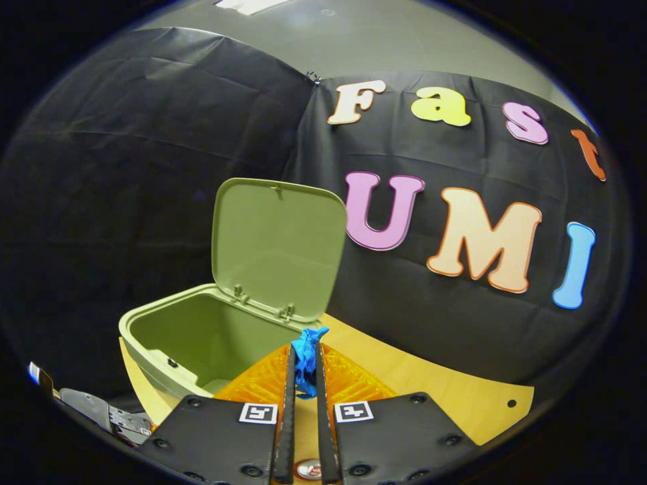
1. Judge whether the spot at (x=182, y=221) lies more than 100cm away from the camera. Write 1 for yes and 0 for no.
0
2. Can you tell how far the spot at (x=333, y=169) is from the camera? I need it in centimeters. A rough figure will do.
86
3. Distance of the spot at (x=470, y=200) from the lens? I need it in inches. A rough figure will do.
21
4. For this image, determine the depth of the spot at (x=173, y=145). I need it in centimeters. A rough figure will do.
54
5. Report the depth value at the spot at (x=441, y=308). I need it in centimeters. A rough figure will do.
56
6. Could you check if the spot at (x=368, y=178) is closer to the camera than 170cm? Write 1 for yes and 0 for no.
1
